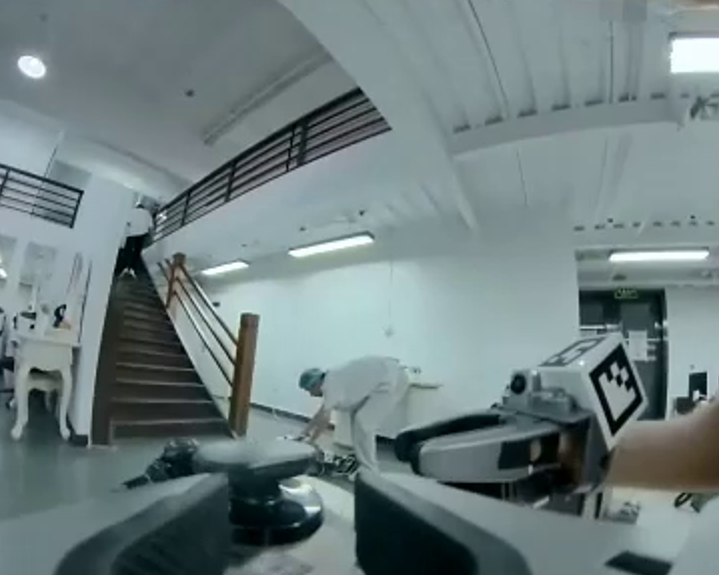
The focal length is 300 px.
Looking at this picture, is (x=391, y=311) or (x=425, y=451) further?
(x=391, y=311)

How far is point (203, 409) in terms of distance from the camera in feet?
8.714

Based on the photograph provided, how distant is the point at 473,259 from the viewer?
3.315 metres

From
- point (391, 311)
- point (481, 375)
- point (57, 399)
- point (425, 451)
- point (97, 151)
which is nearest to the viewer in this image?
point (425, 451)

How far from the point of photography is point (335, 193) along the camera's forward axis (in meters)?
2.854

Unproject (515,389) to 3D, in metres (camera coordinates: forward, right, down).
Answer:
(0.252, 0.141, 0.086)

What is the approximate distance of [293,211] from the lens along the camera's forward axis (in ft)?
10.602

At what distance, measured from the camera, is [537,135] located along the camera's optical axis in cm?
194.7

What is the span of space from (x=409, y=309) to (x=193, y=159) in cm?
595.2

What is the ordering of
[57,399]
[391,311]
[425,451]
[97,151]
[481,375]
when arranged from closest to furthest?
1. [425,451]
2. [57,399]
3. [481,375]
4. [391,311]
5. [97,151]

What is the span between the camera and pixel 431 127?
2.021 metres

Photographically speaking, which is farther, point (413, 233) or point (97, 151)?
point (97, 151)

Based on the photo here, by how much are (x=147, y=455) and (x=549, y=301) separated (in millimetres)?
3748

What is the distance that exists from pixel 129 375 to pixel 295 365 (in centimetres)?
224.8

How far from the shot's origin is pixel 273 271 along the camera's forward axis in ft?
15.883

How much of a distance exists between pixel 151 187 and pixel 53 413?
599.3cm

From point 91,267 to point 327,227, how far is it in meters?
2.785

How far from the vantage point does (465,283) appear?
3.294 metres

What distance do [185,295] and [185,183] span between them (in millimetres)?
3877

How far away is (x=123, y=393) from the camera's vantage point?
2.122 metres

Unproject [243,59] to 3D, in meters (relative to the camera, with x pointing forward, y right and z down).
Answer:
(4.161, -1.687, -3.817)

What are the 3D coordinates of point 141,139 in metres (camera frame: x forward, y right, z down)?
(5.124, -4.431, -3.364)
